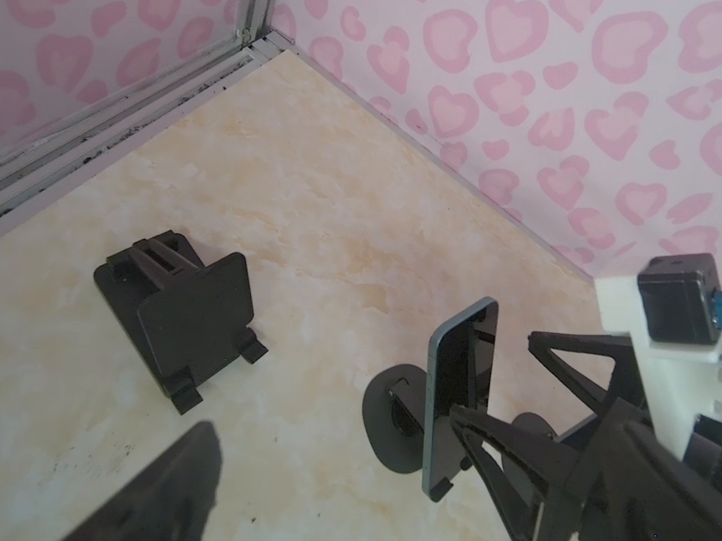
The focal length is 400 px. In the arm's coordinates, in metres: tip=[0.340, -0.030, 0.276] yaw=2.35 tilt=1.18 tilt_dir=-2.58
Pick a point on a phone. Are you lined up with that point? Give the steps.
Phone: at (461, 348)
Spot straight below the gripper: (229, 517)
Error right in the image ~ 0.114 m
Error up in the image ~ 0.087 m
Image right, in the arm's axes = (cos(yaw), sin(yaw)) = (cos(2.35), sin(2.35)) = (-0.703, 0.711)
Image up, in the arm's axes = (-sin(yaw), cos(yaw)) = (-0.711, -0.703)
Move = error right * image right + error up * image up = 0.114 * (-0.703, 0.711) + 0.087 * (-0.711, -0.703) = (-0.142, 0.020) m
Target = tip + move = (0.340, -0.030) + (-0.142, 0.020) = (0.198, -0.010) m
Length of the move = sqrt((-0.142)**2 + 0.020**2) = 0.143 m
Lined up (within 0.02 m)? 0.143 >= 0.02, so no
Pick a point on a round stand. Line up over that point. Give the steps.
Round stand: at (393, 429)
Spot straight below the gripper: (229, 517)
Error right in the image ~ 0.121 m
Error up in the image ~ 0.062 m
Image right, in the arm's axes = (cos(yaw), sin(yaw)) = (cos(2.35), sin(2.35)) = (-0.703, 0.711)
Image up, in the arm's axes = (-sin(yaw), cos(yaw)) = (-0.711, -0.703)
Move = error right * image right + error up * image up = 0.121 * (-0.703, 0.711) + 0.062 * (-0.711, -0.703) = (-0.129, 0.042) m
Target = tip + move = (0.340, -0.030) + (-0.129, 0.042) = (0.211, 0.012) m
Length of the move = sqrt((-0.129)**2 + 0.042**2) = 0.136 m
Lined up already (within 0.02 m)? 0.136 >= 0.02, so no
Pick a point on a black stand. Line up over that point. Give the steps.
Black stand: at (180, 303)
Spot straight below the gripper: (229, 517)
Error right in the image ~ -0.067 m
Error up in the image ~ 0.099 m
Image right, in the arm's axes = (cos(yaw), sin(yaw)) = (cos(2.35), sin(2.35)) = (-0.703, 0.711)
Image up, in the arm's axes = (-sin(yaw), cos(yaw)) = (-0.711, -0.703)
Move = error right * image right + error up * image up = -0.067 * (-0.703, 0.711) + 0.099 * (-0.711, -0.703) = (-0.023, -0.117) m
Target = tip + move = (0.340, -0.030) + (-0.023, -0.117) = (0.317, -0.147) m
Length of the move = sqrt((-0.023)**2 + (-0.117)**2) = 0.119 m
Lined up already (within 0.02 m)? 0.119 >= 0.02, so no
